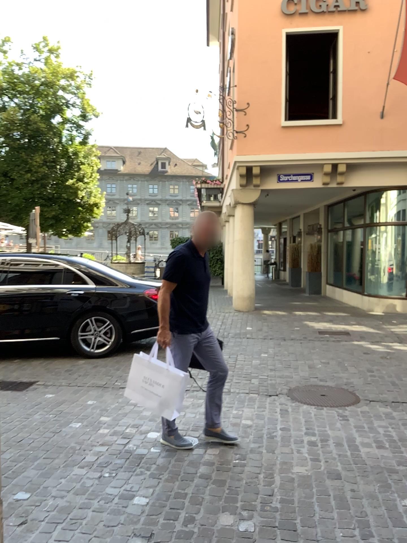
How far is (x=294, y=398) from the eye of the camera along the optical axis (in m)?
4.57

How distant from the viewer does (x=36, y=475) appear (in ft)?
9.77

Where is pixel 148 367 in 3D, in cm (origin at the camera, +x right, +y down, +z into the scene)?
(-40, 69, 324)

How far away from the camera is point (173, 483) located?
286 centimetres

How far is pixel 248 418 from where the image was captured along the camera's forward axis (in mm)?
4043

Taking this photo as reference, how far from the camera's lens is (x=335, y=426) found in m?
3.88

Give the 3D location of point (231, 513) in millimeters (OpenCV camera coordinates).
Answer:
(149, 1355, 2535)

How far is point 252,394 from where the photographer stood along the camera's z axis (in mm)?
4680

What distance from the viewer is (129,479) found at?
2914 mm

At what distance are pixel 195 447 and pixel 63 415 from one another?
1.40 meters

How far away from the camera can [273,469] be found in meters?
3.08

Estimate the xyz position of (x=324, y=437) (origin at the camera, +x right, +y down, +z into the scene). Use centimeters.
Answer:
(96, 134, 364)

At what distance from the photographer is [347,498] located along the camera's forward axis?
271 centimetres

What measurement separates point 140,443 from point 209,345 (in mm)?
927

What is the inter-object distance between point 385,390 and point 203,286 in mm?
2747
